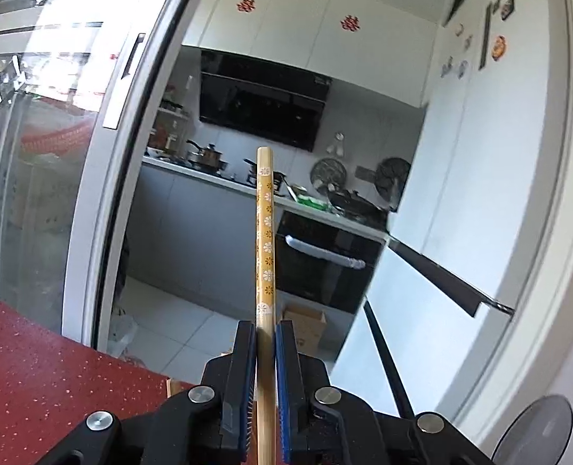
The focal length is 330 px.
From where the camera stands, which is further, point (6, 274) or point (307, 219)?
point (307, 219)

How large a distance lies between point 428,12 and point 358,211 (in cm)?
145.8

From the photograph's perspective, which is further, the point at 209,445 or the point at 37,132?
the point at 37,132

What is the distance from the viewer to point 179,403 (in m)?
0.071

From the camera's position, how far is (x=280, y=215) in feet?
6.067

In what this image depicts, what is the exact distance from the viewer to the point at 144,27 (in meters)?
0.385

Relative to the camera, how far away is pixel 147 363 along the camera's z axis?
4.071ft

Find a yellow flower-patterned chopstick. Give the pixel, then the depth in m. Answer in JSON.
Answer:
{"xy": [264, 239], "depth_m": 0.141}

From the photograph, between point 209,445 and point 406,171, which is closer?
point 209,445

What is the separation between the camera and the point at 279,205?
1.845m

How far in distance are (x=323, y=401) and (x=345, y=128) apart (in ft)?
7.687

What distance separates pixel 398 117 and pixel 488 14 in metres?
1.522

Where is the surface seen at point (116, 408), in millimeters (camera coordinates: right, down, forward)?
(-214, 223, 335)

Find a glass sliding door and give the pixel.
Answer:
(13,179)

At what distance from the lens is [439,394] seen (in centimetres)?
51.9

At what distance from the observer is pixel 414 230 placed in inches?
40.72

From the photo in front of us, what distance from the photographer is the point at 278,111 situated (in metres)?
2.200

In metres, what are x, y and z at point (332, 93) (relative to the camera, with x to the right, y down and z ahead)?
(0.325, -0.953, 2.110)

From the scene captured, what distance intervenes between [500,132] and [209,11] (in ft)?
6.682
